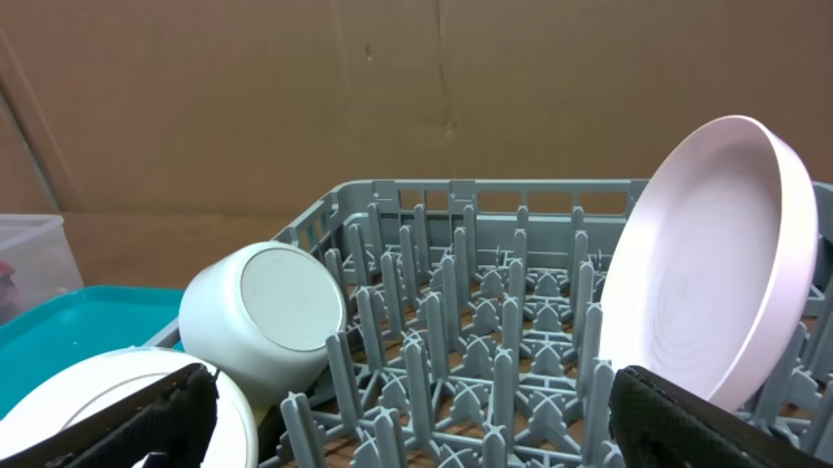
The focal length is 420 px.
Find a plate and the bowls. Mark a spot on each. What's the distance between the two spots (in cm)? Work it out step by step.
Plate: pixel (710, 260), depth ~ 24.4 cm
Bowls: pixel (267, 312), depth ~ 27.1 cm
Offset in the image plane ~ 26.9 cm
Depth offset = 27.1 - 24.4 = 2.7 cm
Straight-line distance = sqrt(offset in the image plane**2 + depth offset**2) = sqrt(26.9**2 + 2.7**2) = 27.0 cm
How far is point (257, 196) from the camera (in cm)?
73.3
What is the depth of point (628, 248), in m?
0.322
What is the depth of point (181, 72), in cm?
67.3
